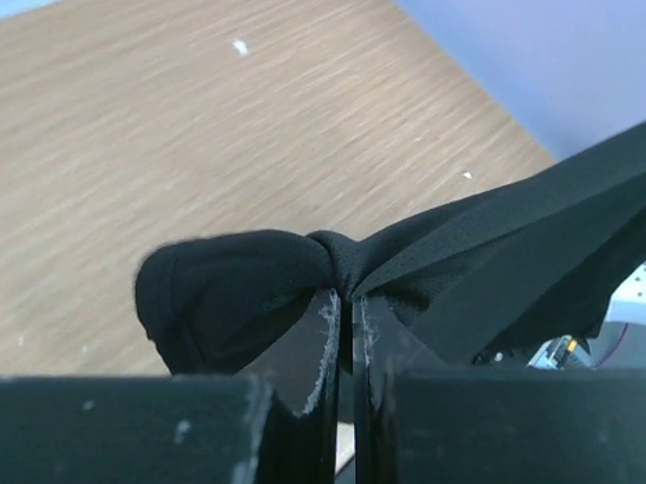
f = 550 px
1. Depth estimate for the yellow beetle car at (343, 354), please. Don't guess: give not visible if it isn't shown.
not visible
2. Length of the straight line joining the spot at (121, 91) and the spot at (444, 78)?
About 19 inches
3. Range to the spot at (381, 217)?
About 29 inches
4. Locate the pinched black cloth with one point. Don't guess: give not visible if it isn't shown.
(240, 288)
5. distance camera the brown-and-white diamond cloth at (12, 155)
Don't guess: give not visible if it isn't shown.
not visible
